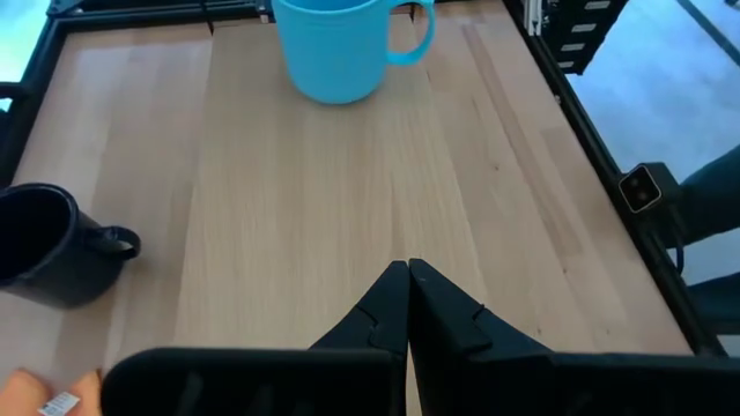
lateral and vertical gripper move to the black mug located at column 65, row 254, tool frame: left 27.8 centimeters / down 8.9 centimeters
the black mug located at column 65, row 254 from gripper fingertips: 34.9 centimeters
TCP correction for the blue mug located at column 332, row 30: left 3.9 centimeters / up 8.5 centimeters
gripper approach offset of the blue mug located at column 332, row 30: 18.6 centimeters
